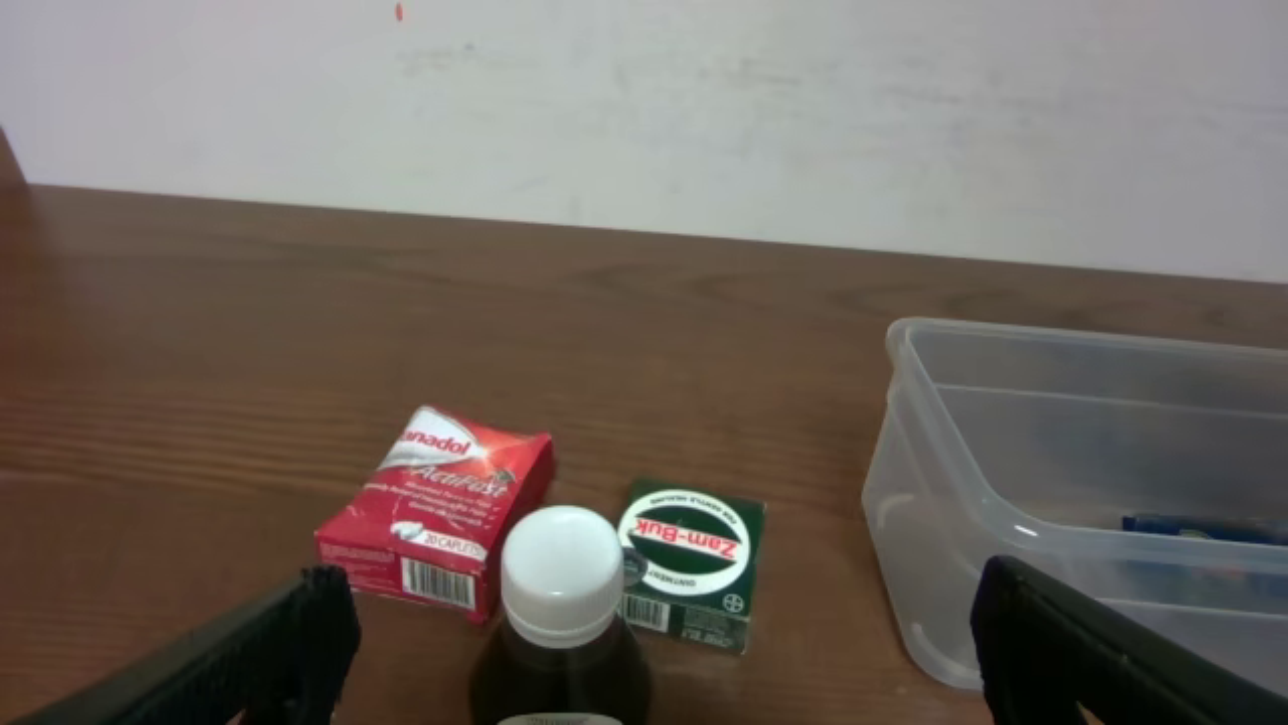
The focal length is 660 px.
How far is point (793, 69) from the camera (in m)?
0.530
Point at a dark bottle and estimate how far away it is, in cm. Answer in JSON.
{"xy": [560, 671], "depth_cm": 16.4}
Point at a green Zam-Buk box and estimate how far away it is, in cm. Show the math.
Pixel: (691, 530)
Endpoints: (672, 635), (704, 491)
Size in pixels = √((704 − 672)² + (635 − 491)²) = 148 px
Real size ≈ 6.3 cm
Depth = focal length × real size ÷ size in pixels = 660 × 6.3 ÷ 148 = 28.1 cm
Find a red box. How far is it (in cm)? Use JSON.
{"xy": [413, 540], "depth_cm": 25.3}
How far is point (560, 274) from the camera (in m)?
0.526
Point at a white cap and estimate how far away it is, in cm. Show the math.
Pixel: (560, 554)
Endpoints: (562, 506), (562, 647)
Size in pixels = 647 − 506 = 141 px
Real size ≈ 3.4 cm
Depth = focal length × real size ÷ size in pixels = 660 × 3.4 ÷ 141 = 15.9 cm
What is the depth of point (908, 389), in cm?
26.5
